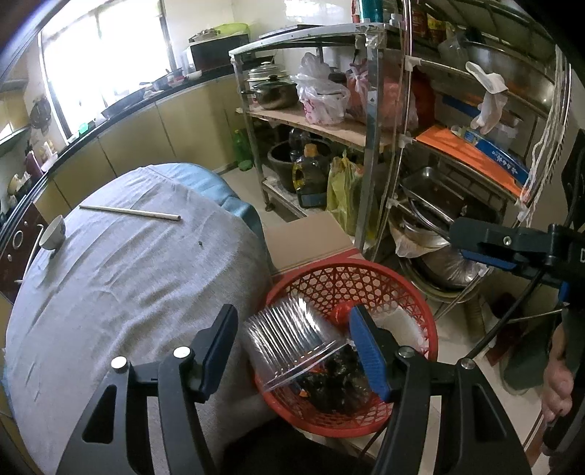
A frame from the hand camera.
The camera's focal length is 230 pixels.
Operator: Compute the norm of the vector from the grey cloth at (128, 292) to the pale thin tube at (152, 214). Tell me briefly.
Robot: About 166 mm apart.
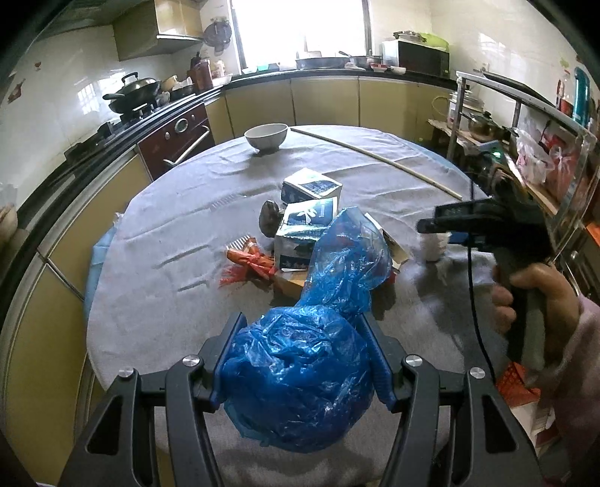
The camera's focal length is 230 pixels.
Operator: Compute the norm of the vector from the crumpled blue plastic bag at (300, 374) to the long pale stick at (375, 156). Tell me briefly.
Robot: About 529 mm apart.
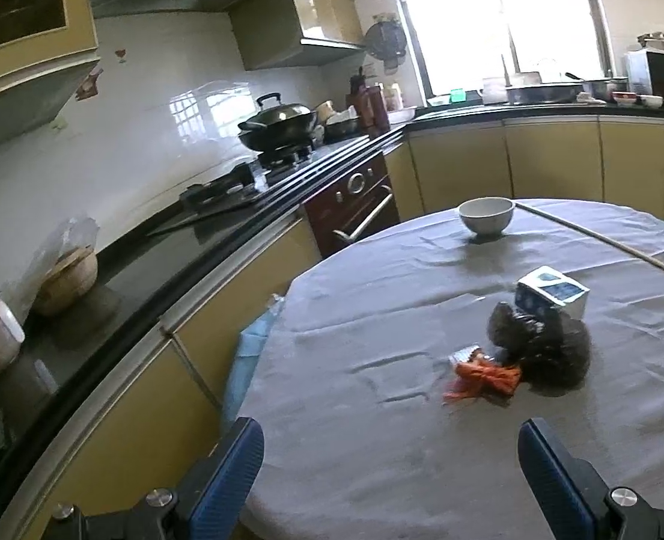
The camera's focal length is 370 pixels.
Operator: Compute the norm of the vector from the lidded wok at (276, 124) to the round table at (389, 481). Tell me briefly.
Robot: About 1155 mm apart.
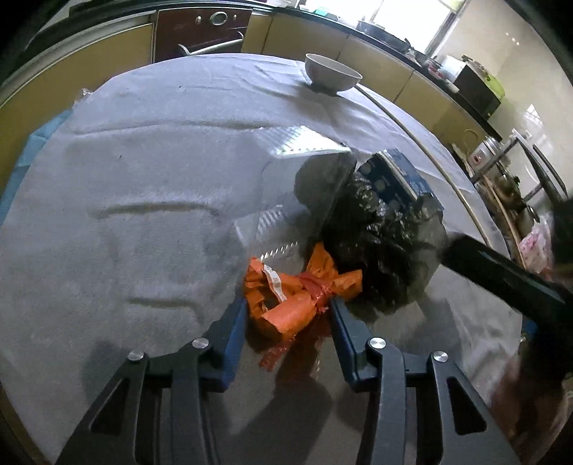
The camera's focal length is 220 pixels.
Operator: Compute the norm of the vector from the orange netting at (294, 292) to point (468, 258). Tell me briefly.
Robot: About 138 mm apart.
